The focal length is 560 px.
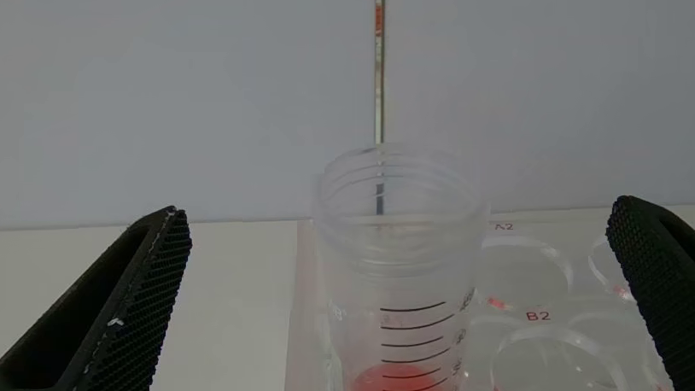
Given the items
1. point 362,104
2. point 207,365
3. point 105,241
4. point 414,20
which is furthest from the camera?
point 105,241

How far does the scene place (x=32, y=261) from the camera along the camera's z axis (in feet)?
0.881

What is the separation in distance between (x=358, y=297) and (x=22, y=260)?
167mm

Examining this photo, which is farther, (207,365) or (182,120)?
(182,120)

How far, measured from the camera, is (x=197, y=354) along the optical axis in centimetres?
21.8

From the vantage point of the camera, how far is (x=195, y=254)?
0.882 ft

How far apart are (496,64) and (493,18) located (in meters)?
0.020

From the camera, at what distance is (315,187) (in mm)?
280

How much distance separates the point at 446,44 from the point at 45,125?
18.3cm

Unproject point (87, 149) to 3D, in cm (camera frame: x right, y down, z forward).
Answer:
(-12.2, -2.1, 26.6)

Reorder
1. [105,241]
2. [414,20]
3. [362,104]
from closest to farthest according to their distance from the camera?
[414,20] → [362,104] → [105,241]

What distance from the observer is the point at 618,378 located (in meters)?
0.165

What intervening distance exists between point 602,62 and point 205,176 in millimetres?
190

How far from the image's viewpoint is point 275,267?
10.26 inches

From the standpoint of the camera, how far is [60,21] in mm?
231

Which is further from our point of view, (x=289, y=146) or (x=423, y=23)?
(x=289, y=146)

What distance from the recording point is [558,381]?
17.1 cm

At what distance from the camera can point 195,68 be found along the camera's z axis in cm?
24.4

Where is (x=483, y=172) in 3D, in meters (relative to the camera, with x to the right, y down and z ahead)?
(0.067, -0.011, 0.277)

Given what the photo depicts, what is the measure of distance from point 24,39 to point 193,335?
140mm

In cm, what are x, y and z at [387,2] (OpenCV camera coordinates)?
(1.6, -7.7, 23.0)

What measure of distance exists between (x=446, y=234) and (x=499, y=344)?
0.084m
